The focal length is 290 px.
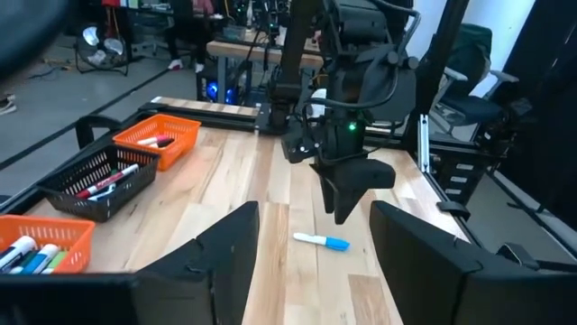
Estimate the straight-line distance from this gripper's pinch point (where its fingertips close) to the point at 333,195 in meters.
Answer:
0.29

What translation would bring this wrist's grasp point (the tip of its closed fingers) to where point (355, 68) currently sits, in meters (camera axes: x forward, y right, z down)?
(0.204, 0.060, -0.123)

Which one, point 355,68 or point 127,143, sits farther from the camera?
point 127,143

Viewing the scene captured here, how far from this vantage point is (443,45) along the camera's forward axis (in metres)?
0.67

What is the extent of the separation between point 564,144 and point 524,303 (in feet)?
8.82

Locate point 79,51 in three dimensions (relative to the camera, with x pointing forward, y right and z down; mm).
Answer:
(3712, -2708, -1454)

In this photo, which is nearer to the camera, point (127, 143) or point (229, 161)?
point (127, 143)

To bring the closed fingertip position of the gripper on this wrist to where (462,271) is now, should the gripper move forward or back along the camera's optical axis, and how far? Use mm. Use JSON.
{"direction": "back", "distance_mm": 50}

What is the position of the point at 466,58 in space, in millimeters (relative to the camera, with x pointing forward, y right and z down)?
(2451, 1493, -905)

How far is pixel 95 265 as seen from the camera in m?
0.38

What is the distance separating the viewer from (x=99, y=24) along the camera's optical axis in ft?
12.38

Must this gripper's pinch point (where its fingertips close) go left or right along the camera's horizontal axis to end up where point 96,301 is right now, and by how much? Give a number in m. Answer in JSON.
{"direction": "left", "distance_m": 0.034}

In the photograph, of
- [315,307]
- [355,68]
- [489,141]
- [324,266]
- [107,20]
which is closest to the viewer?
[355,68]

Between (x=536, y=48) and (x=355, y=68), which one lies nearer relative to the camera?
(x=355, y=68)

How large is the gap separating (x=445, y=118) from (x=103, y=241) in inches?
107.83

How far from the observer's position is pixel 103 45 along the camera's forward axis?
3.73 metres

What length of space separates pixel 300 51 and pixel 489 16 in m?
3.46

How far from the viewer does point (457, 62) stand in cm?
244.0

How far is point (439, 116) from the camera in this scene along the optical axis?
8.622 ft

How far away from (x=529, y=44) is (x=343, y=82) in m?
2.95

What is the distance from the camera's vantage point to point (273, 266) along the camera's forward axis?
41.3cm

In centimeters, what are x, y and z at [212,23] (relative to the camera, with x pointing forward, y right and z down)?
(358.8, -96.5, -174.3)

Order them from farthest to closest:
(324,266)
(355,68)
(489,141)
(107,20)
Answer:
(107,20) > (489,141) > (324,266) > (355,68)

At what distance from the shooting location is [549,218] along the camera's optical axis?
80.81 inches

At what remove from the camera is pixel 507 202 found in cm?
228.0

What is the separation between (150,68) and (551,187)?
4.80 meters

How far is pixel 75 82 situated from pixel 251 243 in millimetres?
4295
